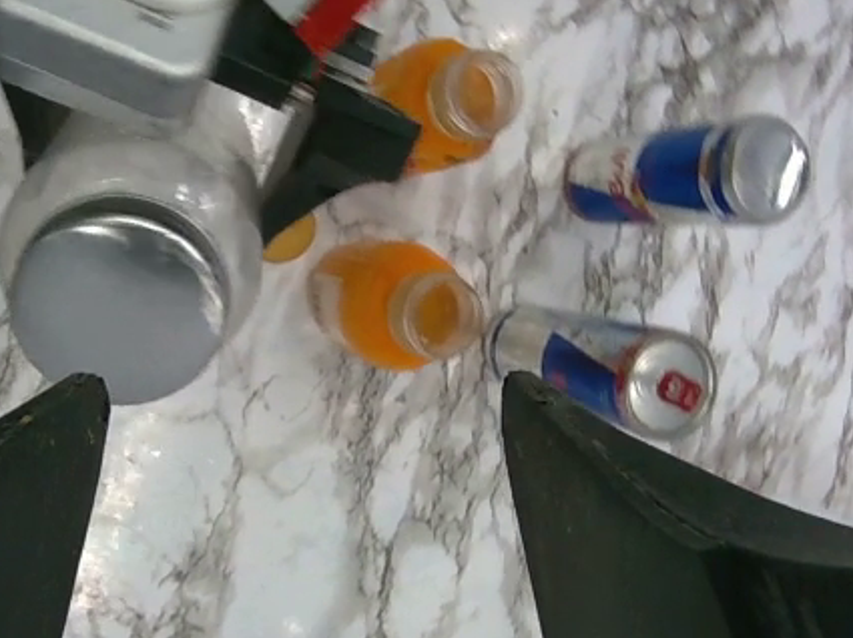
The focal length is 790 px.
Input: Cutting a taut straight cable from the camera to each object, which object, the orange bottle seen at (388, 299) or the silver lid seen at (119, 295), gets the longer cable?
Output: The orange bottle.
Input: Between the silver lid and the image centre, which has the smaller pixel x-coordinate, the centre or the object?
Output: The object.
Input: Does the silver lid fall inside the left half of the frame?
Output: Yes.
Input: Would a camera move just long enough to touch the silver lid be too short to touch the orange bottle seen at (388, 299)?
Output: Yes.
